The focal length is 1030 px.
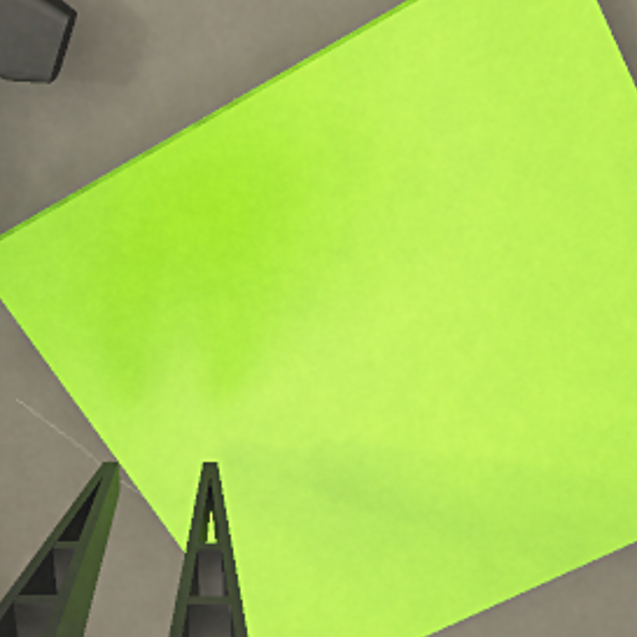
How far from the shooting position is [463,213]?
0.557 feet

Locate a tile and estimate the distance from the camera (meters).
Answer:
(409,318), 0.177 meters

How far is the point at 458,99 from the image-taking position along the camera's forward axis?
0.532 ft

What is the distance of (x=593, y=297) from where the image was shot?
0.18 metres

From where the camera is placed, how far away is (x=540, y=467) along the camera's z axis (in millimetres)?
189

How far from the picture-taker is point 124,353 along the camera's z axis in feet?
0.58

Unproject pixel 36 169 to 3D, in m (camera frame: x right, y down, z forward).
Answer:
(-0.047, -0.025, 0.170)

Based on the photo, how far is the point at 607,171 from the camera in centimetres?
16.8

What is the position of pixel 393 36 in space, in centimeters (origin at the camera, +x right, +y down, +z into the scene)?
(1.2, -4.4, 15.8)

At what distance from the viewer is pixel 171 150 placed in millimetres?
164

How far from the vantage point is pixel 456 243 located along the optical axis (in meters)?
0.17
